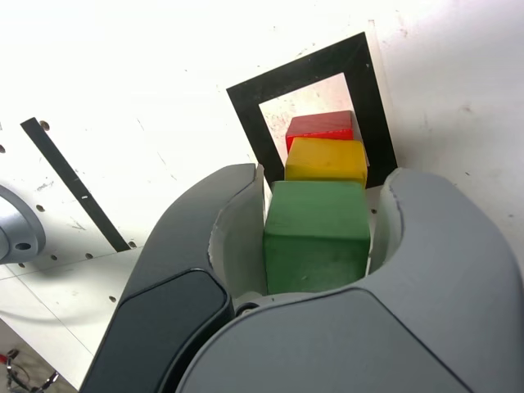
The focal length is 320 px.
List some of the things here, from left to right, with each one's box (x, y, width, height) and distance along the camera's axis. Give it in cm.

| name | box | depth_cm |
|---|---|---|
| yellow cube | [285, 138, 83, 49] | 16.8 |
| red cube | [286, 111, 67, 41] | 19.6 |

